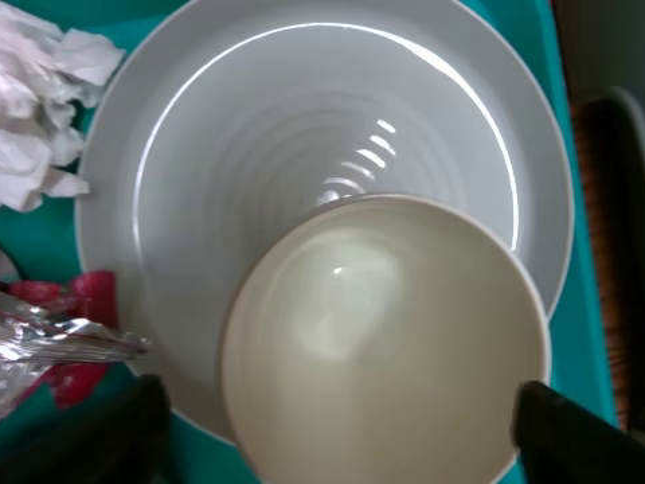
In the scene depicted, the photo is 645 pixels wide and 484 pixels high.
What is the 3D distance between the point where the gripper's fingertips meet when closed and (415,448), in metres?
0.035

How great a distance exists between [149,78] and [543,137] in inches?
6.14

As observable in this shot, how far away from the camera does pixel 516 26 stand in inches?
7.06

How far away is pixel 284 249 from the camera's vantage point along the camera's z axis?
0.330 ft

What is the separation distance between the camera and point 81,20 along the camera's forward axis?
174mm

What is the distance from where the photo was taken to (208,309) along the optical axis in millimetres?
182

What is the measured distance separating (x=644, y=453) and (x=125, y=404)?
0.289 ft

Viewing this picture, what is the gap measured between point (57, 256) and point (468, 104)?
0.584 ft

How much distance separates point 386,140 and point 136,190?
0.338 feet

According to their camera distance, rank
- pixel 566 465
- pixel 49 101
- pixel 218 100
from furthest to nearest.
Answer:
pixel 218 100
pixel 49 101
pixel 566 465

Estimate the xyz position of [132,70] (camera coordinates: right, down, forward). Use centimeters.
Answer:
(-6.9, -6.3, 16.2)

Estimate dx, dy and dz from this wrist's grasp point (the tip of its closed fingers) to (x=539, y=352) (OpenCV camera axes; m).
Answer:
(0.047, -0.008, 0.003)

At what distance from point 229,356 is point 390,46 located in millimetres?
143

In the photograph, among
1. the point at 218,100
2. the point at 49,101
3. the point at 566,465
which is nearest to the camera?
the point at 566,465

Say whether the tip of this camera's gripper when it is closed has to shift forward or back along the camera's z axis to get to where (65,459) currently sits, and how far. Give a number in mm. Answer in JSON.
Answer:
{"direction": "back", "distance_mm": 27}

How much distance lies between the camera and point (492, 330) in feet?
0.363

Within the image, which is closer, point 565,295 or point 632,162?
point 632,162

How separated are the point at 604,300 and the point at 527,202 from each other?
62 mm

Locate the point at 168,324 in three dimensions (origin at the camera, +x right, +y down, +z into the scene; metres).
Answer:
(-0.062, 0.033, 0.178)

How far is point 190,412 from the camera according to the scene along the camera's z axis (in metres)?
0.167

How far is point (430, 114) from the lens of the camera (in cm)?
18.3

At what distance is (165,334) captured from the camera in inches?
6.97

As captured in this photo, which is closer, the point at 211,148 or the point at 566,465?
the point at 566,465

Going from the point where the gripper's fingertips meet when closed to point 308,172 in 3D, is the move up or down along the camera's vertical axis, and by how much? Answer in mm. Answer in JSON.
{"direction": "up", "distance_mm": 63}

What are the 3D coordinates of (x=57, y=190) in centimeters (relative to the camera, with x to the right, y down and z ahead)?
(-8.8, -1.7, 14.9)

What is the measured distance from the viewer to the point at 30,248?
17.4 cm

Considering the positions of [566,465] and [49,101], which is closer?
[566,465]
